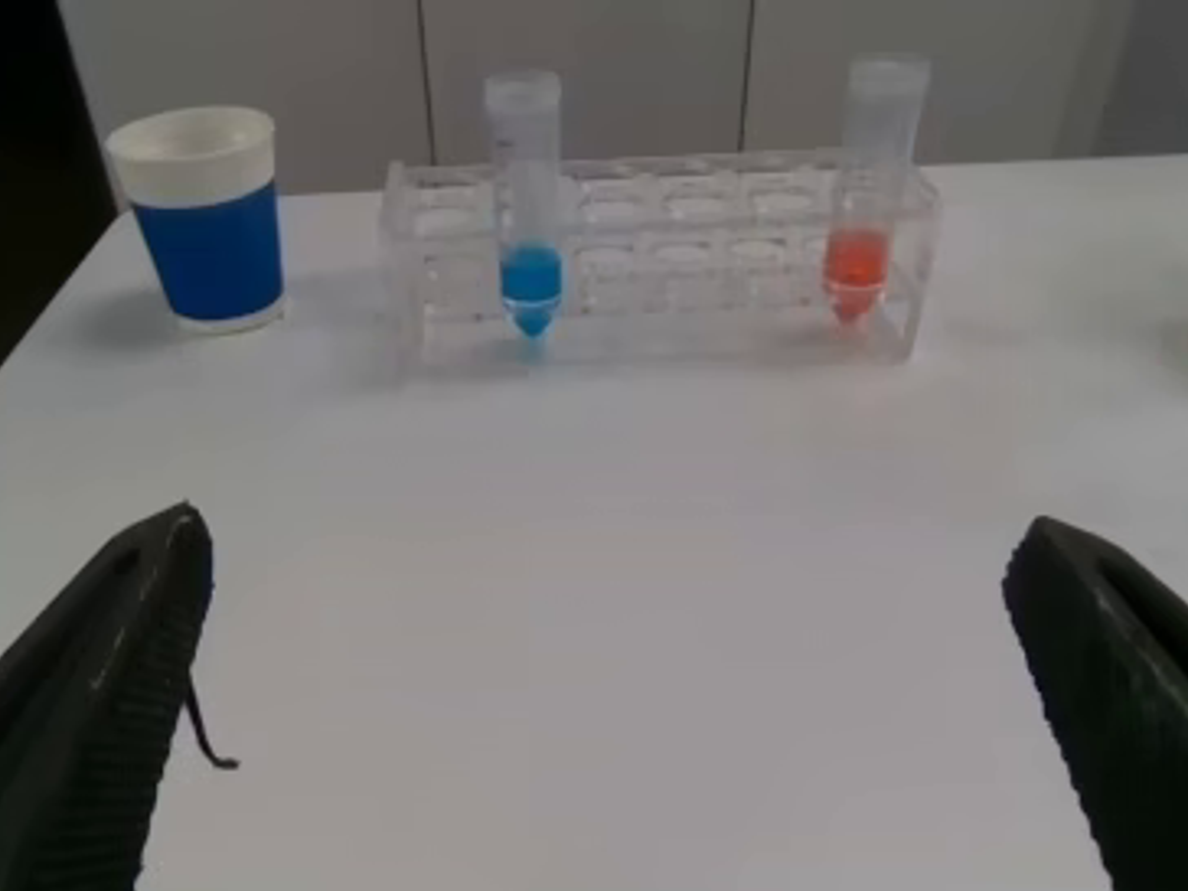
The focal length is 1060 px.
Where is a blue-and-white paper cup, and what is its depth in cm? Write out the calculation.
Position in the image: (190, 158)
Endpoints: (187, 109), (201, 330)
Apparent size = √((201 − 187)² + (330 − 109)²) = 221 px
Physical size ≈ 10.7 cm
Distance from the camera = focal length × physical size / apparent size = 1060 × 10.7 / 221 = 51.3 cm
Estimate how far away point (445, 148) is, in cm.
134.5
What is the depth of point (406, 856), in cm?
29.4
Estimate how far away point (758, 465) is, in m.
0.42
